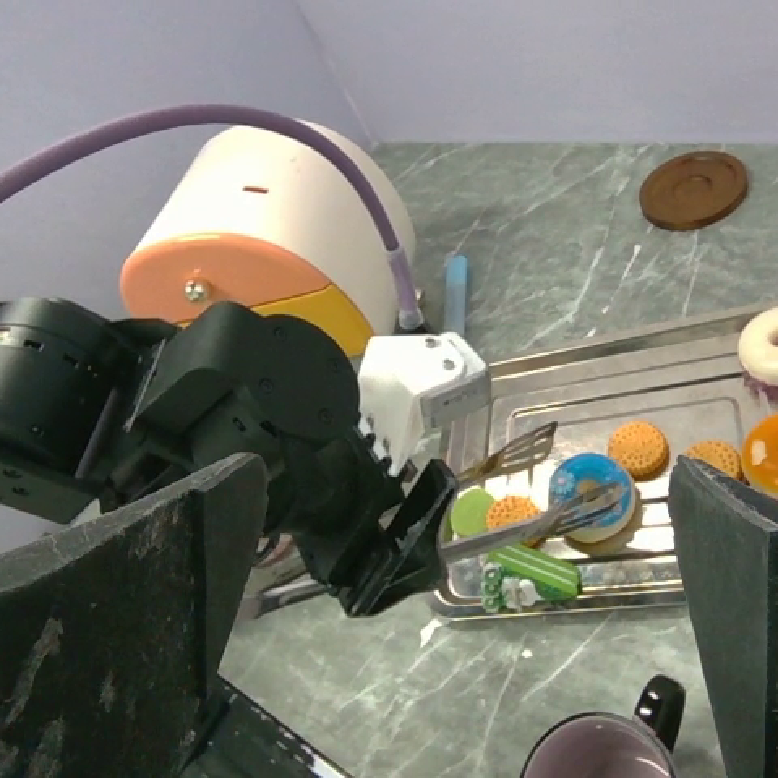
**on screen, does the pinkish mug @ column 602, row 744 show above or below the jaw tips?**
below

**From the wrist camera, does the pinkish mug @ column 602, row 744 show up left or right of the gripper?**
right

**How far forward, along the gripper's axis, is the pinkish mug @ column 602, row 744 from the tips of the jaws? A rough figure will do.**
2cm

